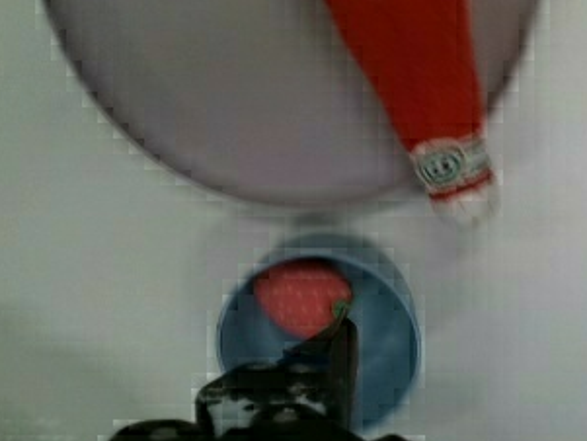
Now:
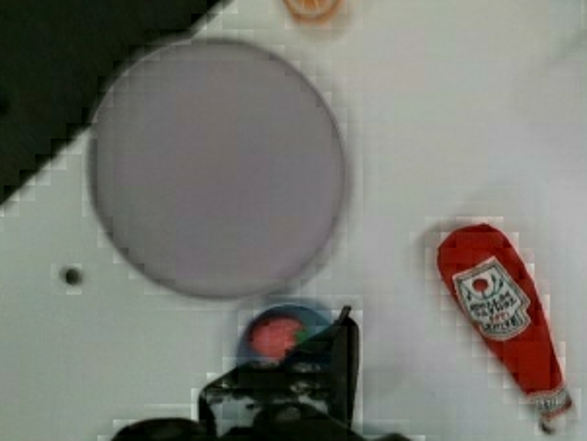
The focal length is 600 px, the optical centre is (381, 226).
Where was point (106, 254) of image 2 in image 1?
out of view
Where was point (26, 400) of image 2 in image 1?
out of view
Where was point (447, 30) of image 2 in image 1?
out of view
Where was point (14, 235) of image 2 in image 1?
out of view
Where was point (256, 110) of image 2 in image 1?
out of view
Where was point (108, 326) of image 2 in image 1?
out of view
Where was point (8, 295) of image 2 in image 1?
out of view
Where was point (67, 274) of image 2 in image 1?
out of view
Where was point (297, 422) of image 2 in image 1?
on the gripper
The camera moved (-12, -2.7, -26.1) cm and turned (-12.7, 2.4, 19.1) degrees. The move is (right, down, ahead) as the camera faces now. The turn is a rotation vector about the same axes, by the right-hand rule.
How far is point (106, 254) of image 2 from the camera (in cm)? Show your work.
In image 1: out of view, so can't triangulate
Depth ≈ 56.8 cm
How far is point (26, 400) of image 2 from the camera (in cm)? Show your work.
In image 1: out of view, so can't triangulate
Depth ≈ 56.8 cm
